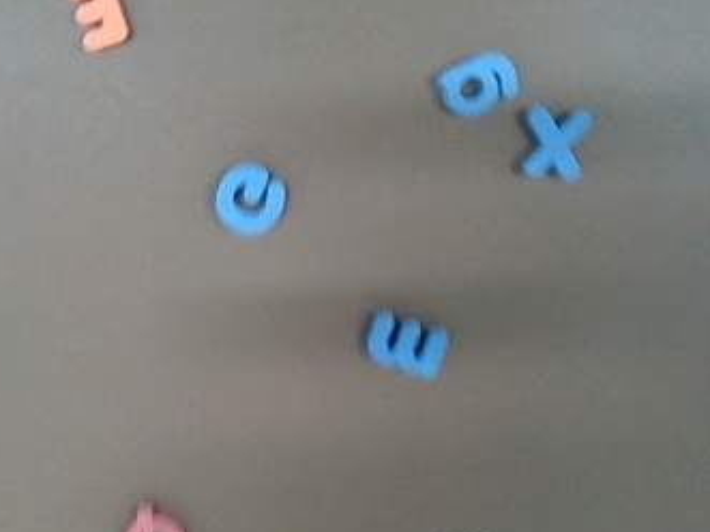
<question>How far back from the lens is the spot at (127, 142)? Report lengths in centimetres. Round it.</question>
<answer>It's roughly 38 cm from the lens.</answer>
<question>If I drew a straight line from the spot at (434, 48) to the spot at (355, 427), how long would it be? Report lengths in centimetres. Round it.</question>
<answer>approx 19 cm</answer>
<question>Compute the norm of the vector from the spot at (462, 490) to the spot at (127, 462). Report lengths in centimetres. Round it.</question>
<answer>That's roughly 17 cm.</answer>
<question>In this picture, how far from the camera is the spot at (462, 490)? Report lengths in centimetres. Round it.</question>
<answer>44 cm.</answer>
<question>how far apart the spot at (487, 249) and the spot at (127, 142)
Report lengths in centimetres. Round it.</question>
<answer>Roughly 18 cm in a straight line.</answer>
<question>Depth estimate for the spot at (127, 462), please. Report lengths in centimetres. Round it.</question>
<answer>The camera is 42 cm from the spot at (127, 462).</answer>
